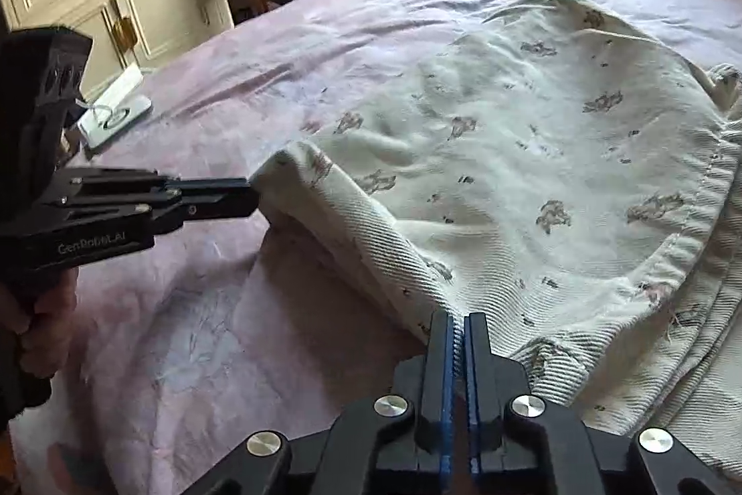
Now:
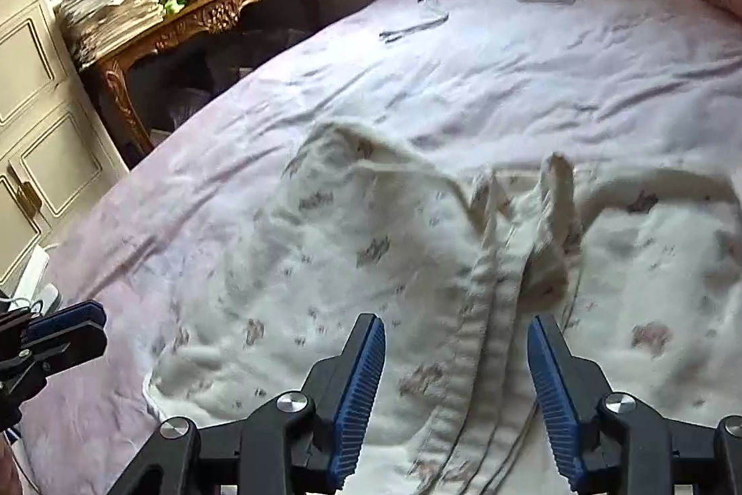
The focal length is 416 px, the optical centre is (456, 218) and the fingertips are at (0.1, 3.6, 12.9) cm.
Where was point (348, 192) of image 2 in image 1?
[574, 52]
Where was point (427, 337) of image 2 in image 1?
[666, 171]
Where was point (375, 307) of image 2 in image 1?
[601, 147]
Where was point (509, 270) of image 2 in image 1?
out of view
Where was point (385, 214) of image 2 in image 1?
[621, 72]
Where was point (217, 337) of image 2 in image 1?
[406, 131]
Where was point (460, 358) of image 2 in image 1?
[708, 192]
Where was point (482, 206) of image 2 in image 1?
[728, 88]
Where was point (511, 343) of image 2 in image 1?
out of view
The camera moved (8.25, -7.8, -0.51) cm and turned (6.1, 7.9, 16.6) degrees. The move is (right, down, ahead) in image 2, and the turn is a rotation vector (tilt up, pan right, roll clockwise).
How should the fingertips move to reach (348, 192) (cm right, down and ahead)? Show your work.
Same point in image 1: (574, 52)
Lens distortion: significant, but it mostly cancels in the depth
Without the rotation = (574, 52) rotated by (-6.1, -7.9, -16.6) degrees = (469, 87)
Parallax in x = 469 − 348 = 121 px
Pixels from centre = 469 − 456 = 13 px
Depth = (focal length × move right − pixels from centre × move ahead) / parallax = (416 × 8.25 − 13 × (-0.51)) / 121 = (3432 − (-6.63)) / 121 = 3438.63 / 121 = 28.4 cm
Right of the camera = (x − centre x) × depth / focal length = (348 − 456) × 28.4 / 416 = -7.4 cm
Down from the camera = (y − centre y) × depth / focal length = (192 − 218) × 28.4 / 416 = -1.8 cm
Offset = (right, down, depth) − fingertips = (-7.4, -1.8, 28.4) − (0.1, 3.6, 12.9) = (-7.5, -5.4, 15.5) cm
Between the fingers? no
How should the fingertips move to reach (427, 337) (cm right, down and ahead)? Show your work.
Same point in image 1: (666, 171)
Lens distortion: too large to triangulate
Estimated depth ≈ 19.9 cm
Right of the camera ≈ -1.5 cm
Down from the camera ≈ 5.8 cm
Offset = (right, down, depth) − fingertips = (-1.5, 5.8, 19.9) − (0.1, 3.6, 12.9) = (-1.6, 2.2, 7.0) cm
Between the fingers? no
